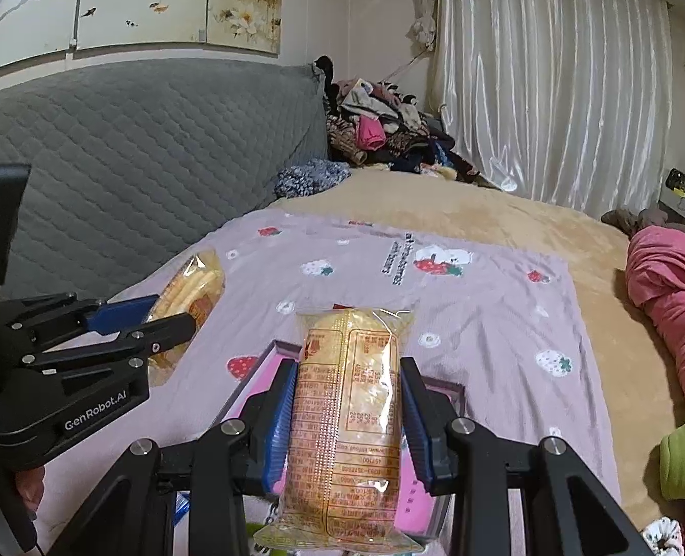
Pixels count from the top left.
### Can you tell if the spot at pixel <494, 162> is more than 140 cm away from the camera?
Yes.

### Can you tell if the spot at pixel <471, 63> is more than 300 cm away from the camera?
No.

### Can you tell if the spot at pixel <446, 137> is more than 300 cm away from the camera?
No.

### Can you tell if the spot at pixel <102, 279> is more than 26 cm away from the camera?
Yes.

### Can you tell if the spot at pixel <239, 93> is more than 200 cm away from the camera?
No.

